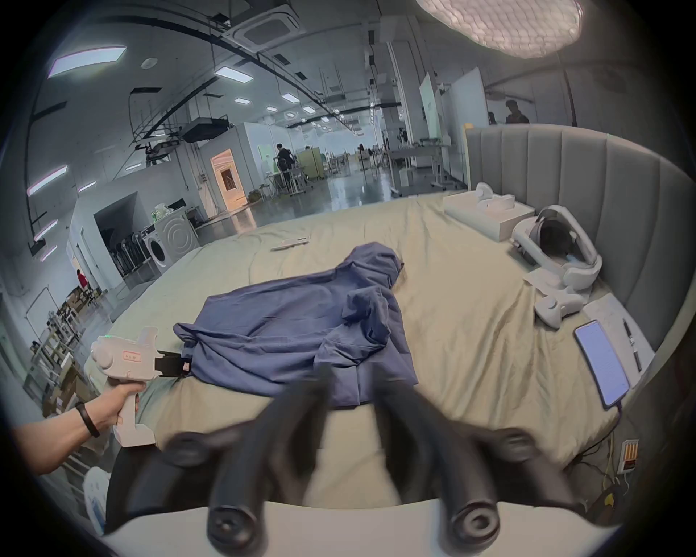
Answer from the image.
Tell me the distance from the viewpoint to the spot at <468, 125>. 75.5 cm, roughly.
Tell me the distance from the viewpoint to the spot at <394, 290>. 42.7 cm, roughly.
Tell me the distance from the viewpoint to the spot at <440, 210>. 75.5 cm, roughly.
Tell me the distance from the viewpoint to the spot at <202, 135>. 467.1 cm, roughly.
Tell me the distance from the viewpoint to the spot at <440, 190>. 295.5 cm, roughly.
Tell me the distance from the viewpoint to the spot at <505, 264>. 40.3 cm, roughly.
